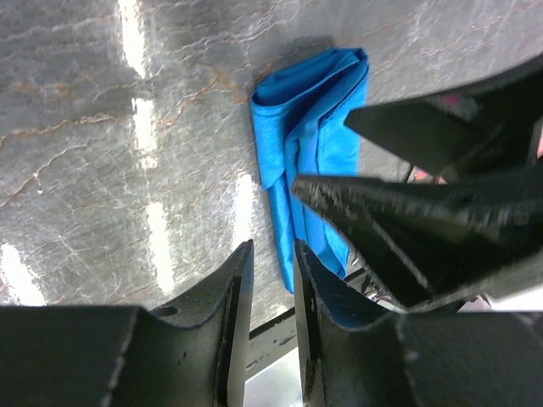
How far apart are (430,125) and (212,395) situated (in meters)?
0.160

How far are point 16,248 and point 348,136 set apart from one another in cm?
22.1

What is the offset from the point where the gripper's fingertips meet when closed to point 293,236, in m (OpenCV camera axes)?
(0.017, 0.009, 0.150)

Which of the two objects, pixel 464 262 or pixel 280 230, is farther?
pixel 280 230

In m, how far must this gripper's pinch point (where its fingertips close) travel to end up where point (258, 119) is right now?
0.084

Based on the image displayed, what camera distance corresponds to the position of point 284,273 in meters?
0.339

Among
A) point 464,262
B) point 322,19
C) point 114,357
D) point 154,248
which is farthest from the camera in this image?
point 154,248

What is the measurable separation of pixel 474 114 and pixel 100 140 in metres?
0.180

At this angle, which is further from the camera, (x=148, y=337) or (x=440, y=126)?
(x=440, y=126)

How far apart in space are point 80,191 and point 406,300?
16.8 cm

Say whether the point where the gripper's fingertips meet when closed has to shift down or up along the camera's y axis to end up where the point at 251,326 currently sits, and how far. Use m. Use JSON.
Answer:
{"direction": "down", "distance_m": 0.126}

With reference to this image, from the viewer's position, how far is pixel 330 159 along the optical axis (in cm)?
26.1

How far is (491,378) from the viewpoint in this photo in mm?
30

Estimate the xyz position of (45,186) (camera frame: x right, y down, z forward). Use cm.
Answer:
(-11.1, -0.9, 15.8)

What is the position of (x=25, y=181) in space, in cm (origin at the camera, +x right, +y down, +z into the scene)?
(-11.5, -1.1, 15.1)

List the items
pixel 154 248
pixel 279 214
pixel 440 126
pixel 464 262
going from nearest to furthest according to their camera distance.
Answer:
pixel 464 262 < pixel 440 126 < pixel 154 248 < pixel 279 214

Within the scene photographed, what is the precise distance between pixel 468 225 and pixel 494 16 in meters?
0.308

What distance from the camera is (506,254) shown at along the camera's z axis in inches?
4.10

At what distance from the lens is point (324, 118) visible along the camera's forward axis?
21.3cm

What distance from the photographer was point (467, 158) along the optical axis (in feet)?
0.570

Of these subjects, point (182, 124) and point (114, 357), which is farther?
point (182, 124)

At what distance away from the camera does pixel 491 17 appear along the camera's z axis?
0.307 metres

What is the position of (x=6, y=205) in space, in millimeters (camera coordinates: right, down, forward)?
(-125, 0, 152)

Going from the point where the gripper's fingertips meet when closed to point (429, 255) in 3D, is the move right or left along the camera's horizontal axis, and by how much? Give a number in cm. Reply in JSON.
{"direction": "right", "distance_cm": 6.5}

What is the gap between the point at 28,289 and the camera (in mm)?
185

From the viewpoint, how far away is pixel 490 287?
0.359ft

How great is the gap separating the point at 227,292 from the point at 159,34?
123mm
